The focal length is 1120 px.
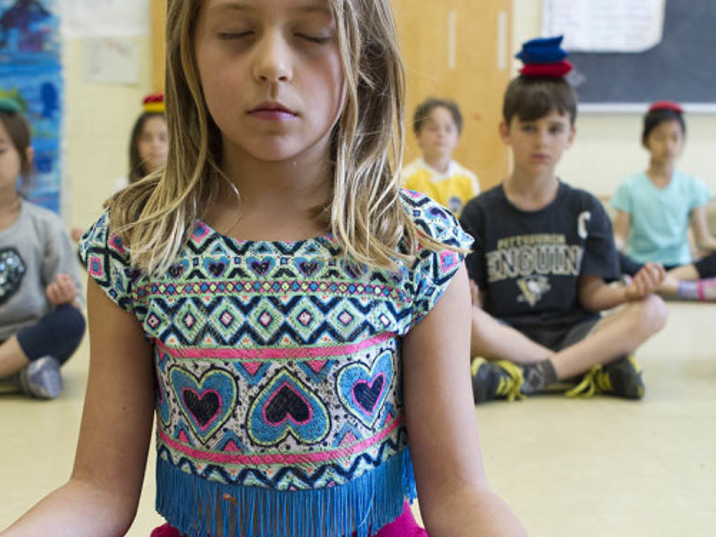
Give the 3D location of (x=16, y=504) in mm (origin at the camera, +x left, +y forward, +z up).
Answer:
(514, 1633, -357)

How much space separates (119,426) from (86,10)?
4.79m

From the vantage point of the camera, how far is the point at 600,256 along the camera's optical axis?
8.86 ft

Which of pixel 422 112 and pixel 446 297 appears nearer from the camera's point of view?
pixel 446 297

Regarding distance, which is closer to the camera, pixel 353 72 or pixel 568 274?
pixel 353 72

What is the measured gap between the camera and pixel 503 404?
8.07 feet

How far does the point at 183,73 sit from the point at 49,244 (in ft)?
5.78

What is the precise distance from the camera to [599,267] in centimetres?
269

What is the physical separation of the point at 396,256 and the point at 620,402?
170 centimetres

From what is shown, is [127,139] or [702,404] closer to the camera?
[702,404]

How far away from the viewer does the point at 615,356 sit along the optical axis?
8.38 ft

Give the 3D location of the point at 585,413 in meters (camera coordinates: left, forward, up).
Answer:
(-0.46, 2.38, -0.30)

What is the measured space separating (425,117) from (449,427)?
3.11 meters

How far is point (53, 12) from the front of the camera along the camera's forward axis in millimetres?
5380

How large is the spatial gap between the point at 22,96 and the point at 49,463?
3.89 meters

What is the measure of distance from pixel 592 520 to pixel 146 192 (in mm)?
930

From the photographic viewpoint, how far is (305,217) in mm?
964

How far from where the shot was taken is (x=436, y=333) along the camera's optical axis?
37.0 inches

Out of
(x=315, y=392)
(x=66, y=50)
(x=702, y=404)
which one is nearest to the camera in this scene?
(x=315, y=392)

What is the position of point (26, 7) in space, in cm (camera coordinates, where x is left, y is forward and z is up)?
(161, 536, 128)

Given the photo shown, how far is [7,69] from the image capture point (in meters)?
5.40

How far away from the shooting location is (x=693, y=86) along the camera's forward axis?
549cm

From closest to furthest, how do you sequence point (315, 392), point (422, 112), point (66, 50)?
point (315, 392)
point (422, 112)
point (66, 50)
